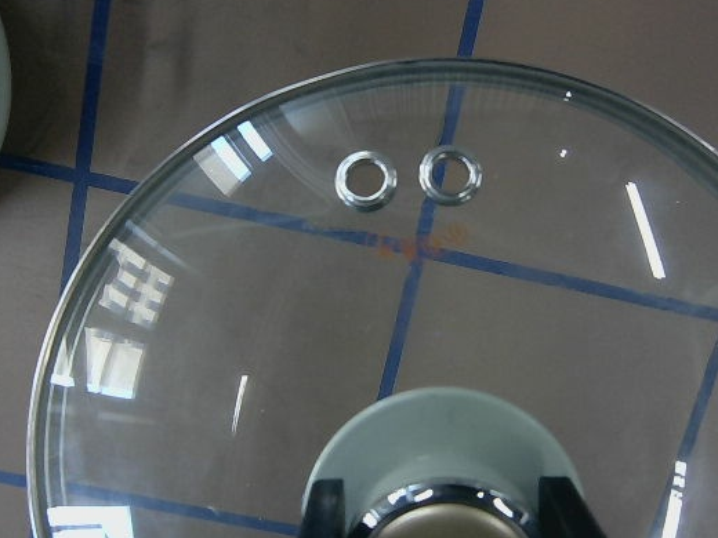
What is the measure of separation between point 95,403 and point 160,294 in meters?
0.039

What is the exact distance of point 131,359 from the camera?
211mm

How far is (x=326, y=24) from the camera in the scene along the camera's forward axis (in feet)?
1.378

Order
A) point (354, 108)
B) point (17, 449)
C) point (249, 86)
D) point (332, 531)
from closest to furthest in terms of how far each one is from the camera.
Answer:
point (332, 531), point (354, 108), point (249, 86), point (17, 449)

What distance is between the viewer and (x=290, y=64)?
426 millimetres

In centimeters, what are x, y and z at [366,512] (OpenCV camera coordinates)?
(0.2, 5.1, 13.4)

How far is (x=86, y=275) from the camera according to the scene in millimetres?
192

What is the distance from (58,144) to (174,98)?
0.085m

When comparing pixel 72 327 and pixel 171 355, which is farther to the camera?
pixel 171 355

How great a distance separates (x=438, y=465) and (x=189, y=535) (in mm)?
134

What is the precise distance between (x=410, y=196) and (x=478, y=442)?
4.22 inches

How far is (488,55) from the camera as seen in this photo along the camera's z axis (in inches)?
16.55

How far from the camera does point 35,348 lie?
474 mm

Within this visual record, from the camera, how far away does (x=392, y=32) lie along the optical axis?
0.419 metres

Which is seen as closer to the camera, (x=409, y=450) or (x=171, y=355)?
(x=409, y=450)

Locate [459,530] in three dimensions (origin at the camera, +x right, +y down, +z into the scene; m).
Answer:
(0.020, 0.053, 0.127)

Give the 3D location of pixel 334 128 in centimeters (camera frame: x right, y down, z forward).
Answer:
(-0.7, -4.2, 19.4)

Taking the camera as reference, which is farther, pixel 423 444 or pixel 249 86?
pixel 249 86

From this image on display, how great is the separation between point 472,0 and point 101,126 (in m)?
0.260

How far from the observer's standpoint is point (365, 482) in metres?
0.146

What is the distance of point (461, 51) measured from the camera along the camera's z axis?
0.420 meters

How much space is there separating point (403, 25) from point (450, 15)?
0.103 ft

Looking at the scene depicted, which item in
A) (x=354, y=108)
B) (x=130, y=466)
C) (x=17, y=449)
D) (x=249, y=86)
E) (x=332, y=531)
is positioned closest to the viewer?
(x=332, y=531)
